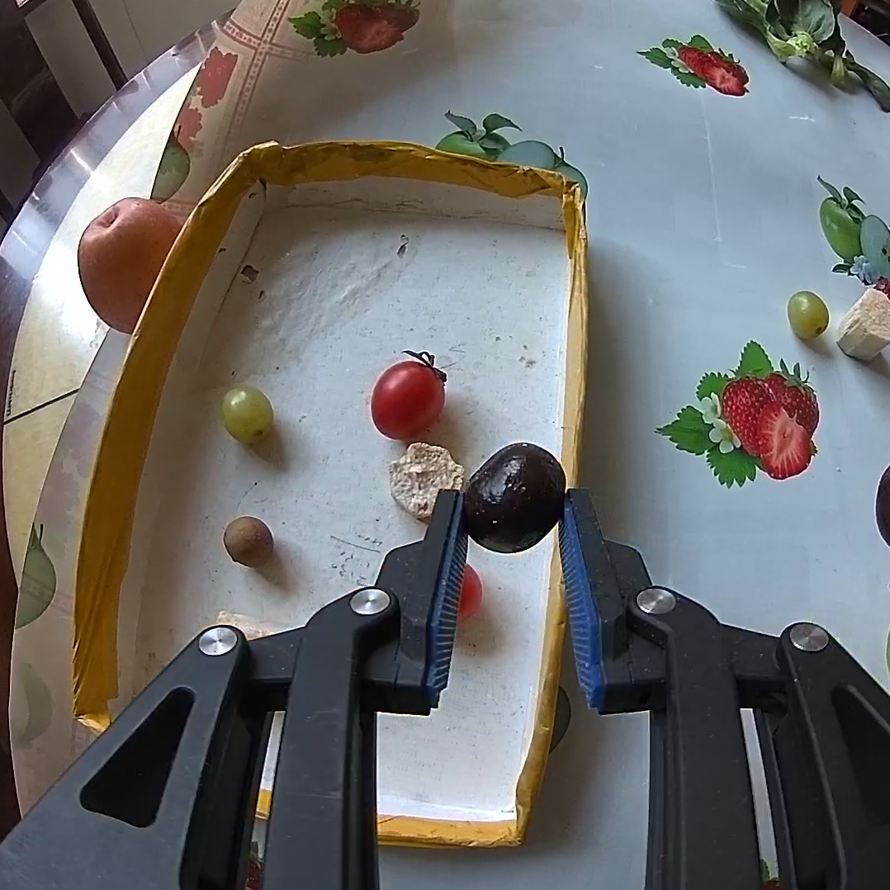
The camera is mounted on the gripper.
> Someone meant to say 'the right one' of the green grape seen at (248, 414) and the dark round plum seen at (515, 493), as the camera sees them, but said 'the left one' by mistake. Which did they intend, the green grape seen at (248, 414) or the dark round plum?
The dark round plum.
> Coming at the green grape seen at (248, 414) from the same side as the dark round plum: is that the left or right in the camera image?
Right.
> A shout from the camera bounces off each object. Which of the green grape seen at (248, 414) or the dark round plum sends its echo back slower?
The green grape.
